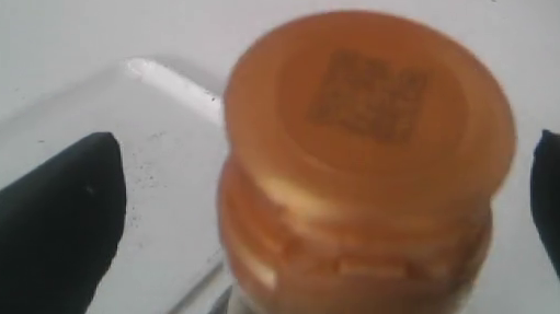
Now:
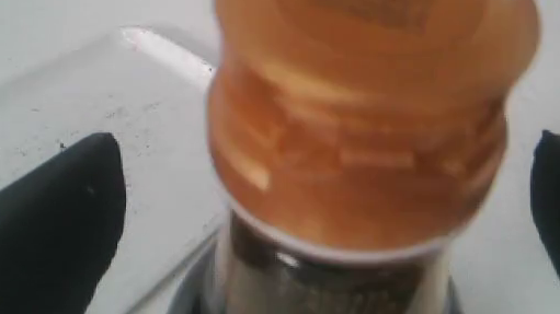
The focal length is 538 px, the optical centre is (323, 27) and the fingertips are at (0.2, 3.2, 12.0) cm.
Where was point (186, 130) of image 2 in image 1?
[190, 161]
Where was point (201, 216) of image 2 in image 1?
[204, 248]
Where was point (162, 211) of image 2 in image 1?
[167, 244]
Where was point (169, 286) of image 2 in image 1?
out of view
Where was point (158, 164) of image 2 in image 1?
[162, 196]
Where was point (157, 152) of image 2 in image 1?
[161, 185]
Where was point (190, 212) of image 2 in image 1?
[194, 245]
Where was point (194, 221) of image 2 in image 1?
[198, 254]
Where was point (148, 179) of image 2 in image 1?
[152, 213]
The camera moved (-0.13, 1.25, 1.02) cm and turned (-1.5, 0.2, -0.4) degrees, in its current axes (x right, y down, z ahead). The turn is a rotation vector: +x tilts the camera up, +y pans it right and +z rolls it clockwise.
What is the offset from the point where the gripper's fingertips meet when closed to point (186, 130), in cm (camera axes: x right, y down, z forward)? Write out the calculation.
Same point in image 1: (190, 161)
Lens distortion: small
Without the rotation = (190, 161) rotated by (1.5, -0.2, 0.4) degrees = (188, 145)
Parallax in y = 145 - 130 = 15 px
Pixels from centre = 145 - 27 = 118 px
Depth = (focal length · move down - pixels from centre · move ahead) / parallax = (538 · 1.25 - 118 · 1.02) / 15 = (672.5 - 120.36) / 15 = 552.14 / 15 = 36.8 cm
Right of the camera = (x - centre x) · depth / focal length = (186 - 323) · 36.8 / 538 = -9.4 cm
Down from the camera = (y - centre y) · depth / focal length = (130 - 27) · 36.8 / 538 = 7.0 cm
From the fingertips = (right, down, depth) - fingertips = (-9.4, 7.0, 36.8) - (0.2, 3.2, 12.0) = (-9.6, 3.8, 24.8) cm
Between the fingers? no
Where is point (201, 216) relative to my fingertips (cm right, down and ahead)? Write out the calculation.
Same point in image 1: (204, 248)
Lens distortion: small
Without the rotation = (204, 248) rotated by (1.5, -0.2, 0.4) degrees = (202, 231)
Parallax in y = 231 - 216 = 15 px
Pixels from centre = 231 - 27 = 204 px
Depth = (focal length · move down - pixels from centre · move ahead) / parallax = (538 · 1.25 - 204 · 1.02) / 15 = (672.5 - 208.08) / 15 = 464.42 / 15 = 31.0 cm
Right of the camera = (x - centre x) · depth / focal length = (201 - 323) · 31.0 / 538 = -7.0 cm
Down from the camera = (y - centre y) · depth / focal length = (216 - 27) · 31.0 / 538 = 10.9 cm
From the fingertips = (right, down, depth) - fingertips = (-7.0, 10.9, 31.0) - (0.2, 3.2, 12.0) = (-7.2, 7.7, 19.0) cm
Between the fingers? no
